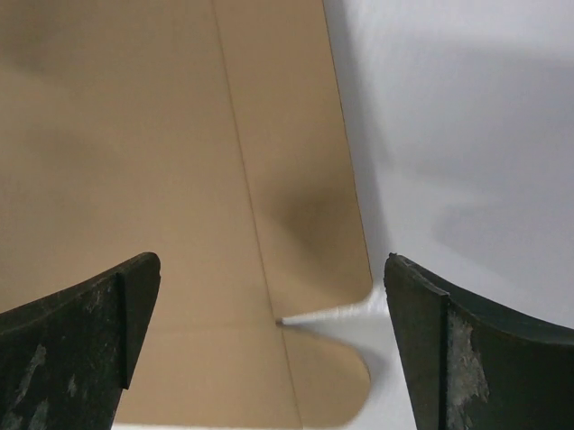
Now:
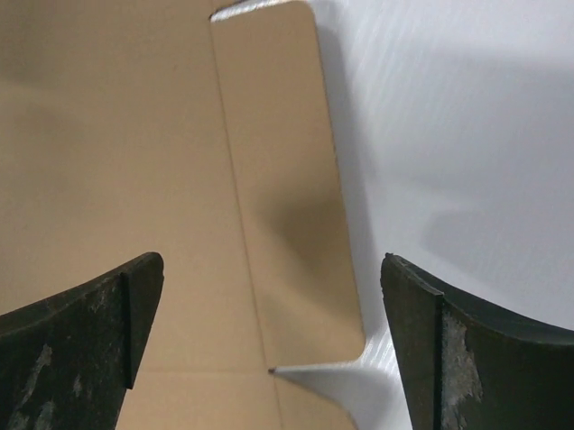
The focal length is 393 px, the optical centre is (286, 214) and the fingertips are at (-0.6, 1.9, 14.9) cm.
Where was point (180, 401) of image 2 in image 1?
[188, 359]
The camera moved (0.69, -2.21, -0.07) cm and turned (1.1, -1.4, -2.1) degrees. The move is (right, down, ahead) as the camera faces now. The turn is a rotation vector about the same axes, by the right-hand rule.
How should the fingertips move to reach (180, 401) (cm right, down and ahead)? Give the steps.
In image 1: (188, 359)
Lens distortion: small
Corrected for the turn = (188, 359) rotated by (-1.1, 1.4, 2.1) degrees = (192, 363)
Parallax in y = 363 - 401 = -38 px
Pixels from centre = 363 - 214 = 149 px
Depth = (focal length * move down - pixels from centre * move ahead) / parallax = (393 * (-2.21) - 149 * (-0.07)) / (-38) = (-868.53 - (-10.43)) / (-38) = -858.1 / (-38) = 22.6 cm
Right of the camera = (x - centre x) * depth / focal length = (180 - 286) * 22.6 / 393 = -6.1 cm
Down from the camera = (y - centre y) * depth / focal length = (401 - 214) * 22.6 / 393 = 10.8 cm
From the fingertips = (right, down, depth) - fingertips = (-6.1, 10.8, 22.6) - (-0.6, 1.9, 14.9) = (-5.5, 8.9, 7.7) cm
Between the fingers? no
